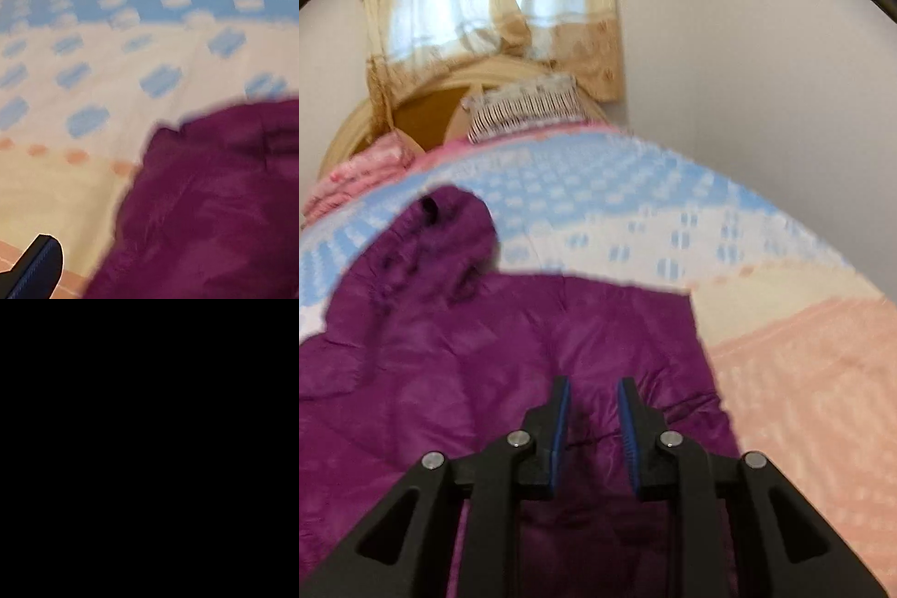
The point at 12,52 sits 32 centimeters from the camera.
From where the picture was taken, the point at 4,94 is about 27 centimeters away.
The camera sees the point at 111,257 at a depth of 12 centimeters.
The scene depth at the point at 145,202 is 13 centimeters.
As the crow flies, the point at 111,257 to the point at 4,94 is 21 centimeters.
From the viewpoint of this photo, the point at 280,195 is 11 centimeters away.
Between the point at 79,258 and the point at 30,283, the lens is nearest to the point at 30,283.
